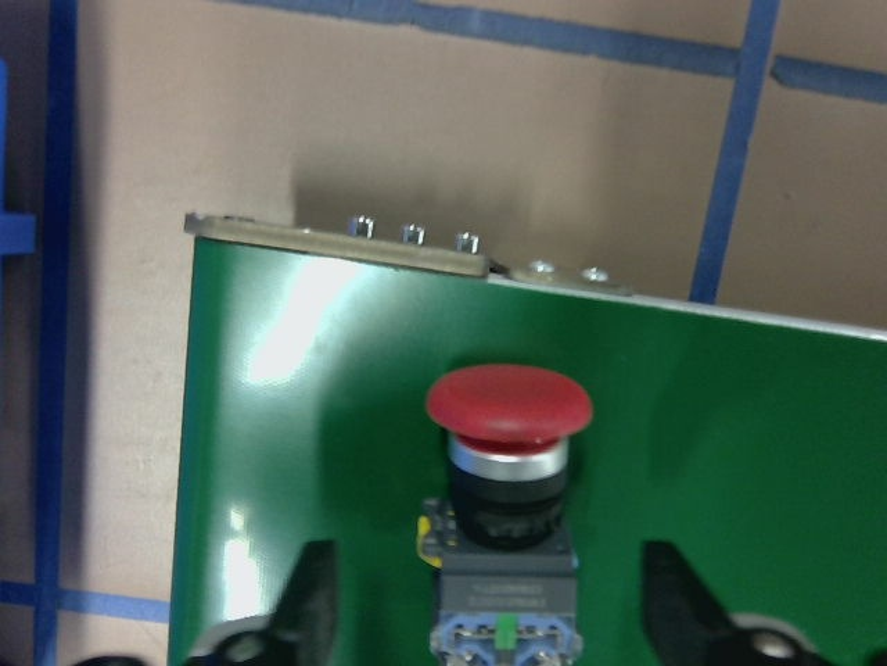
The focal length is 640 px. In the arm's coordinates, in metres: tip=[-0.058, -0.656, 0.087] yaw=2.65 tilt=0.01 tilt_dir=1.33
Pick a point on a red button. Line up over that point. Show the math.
Red button: at (521, 408)
Spot straight below the gripper: (495, 556)
Offset right in the picture ≈ 0.008 m
Offset up in the picture ≈ 0.038 m
Picture right, in the arm's axes = (cos(yaw), sin(yaw)) = (cos(2.65), sin(2.65)) = (-0.882, 0.472)
Picture up, in the arm's axes = (-sin(yaw), cos(yaw)) = (-0.472, -0.882)
Move = offset right · picture right + offset up · picture up = 0.008 · (-0.882, 0.472) + 0.038 · (-0.472, -0.882) = (-0.025, -0.030) m
New position = tip + move = (-0.058, -0.656) + (-0.025, -0.030) = (-0.083, -0.686) m
Distance to move = √((-0.025)² + (-0.030)²) = 0.039 m
Lined up already (within 0.02 m)? 0.039 ≥ 0.02, so no
